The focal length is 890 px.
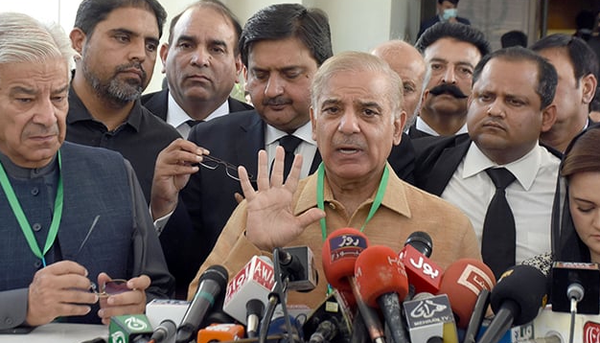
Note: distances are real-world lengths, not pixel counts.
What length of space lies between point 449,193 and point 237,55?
1553 mm

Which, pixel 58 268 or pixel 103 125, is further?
pixel 103 125

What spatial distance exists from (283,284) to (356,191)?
928 mm

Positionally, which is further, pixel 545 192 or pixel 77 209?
pixel 545 192

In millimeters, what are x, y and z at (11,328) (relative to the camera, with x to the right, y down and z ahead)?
(-757, 410, 2327)

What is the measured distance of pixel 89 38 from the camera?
12.4 feet

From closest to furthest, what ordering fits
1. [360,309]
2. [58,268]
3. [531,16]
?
1. [360,309]
2. [58,268]
3. [531,16]

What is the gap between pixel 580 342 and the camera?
1.90 m

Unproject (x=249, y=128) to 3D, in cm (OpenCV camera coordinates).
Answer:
(-20, -17, 347)

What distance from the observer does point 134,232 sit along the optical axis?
277 centimetres

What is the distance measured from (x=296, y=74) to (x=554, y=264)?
65.4 inches

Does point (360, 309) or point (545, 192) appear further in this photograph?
point (545, 192)

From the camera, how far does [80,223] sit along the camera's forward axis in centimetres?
266

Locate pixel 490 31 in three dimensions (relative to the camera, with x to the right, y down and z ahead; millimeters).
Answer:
(2368, -1748, 11056)

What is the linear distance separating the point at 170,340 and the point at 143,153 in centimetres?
154

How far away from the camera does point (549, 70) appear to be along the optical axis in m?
3.44

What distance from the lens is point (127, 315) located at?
2111 millimetres

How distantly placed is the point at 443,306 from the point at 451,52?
10.0 ft

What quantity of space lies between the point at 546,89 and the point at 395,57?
1.02m

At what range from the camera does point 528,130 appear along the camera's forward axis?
331 centimetres

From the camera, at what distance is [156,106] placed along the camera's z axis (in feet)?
14.0

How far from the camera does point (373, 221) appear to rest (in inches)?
106

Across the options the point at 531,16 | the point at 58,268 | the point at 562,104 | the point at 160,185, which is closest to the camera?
the point at 58,268
